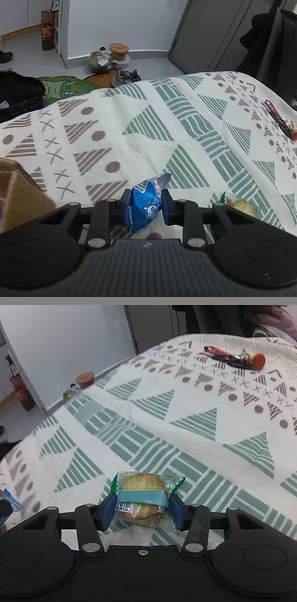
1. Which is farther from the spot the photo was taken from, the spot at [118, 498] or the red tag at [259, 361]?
the red tag at [259, 361]
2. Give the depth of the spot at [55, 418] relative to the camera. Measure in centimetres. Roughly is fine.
Roughly 30 centimetres from the viewpoint.
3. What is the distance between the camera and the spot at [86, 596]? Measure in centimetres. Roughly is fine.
Approximately 3 centimetres.
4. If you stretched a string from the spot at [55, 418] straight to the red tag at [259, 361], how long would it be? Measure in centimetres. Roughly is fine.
It's about 44 centimetres.
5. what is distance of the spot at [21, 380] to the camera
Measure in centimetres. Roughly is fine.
Its depth is about 116 centimetres.
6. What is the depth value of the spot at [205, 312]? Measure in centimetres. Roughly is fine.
Approximately 42 centimetres.
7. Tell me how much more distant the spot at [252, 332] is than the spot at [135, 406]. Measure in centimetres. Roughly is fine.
Close to 16 centimetres.
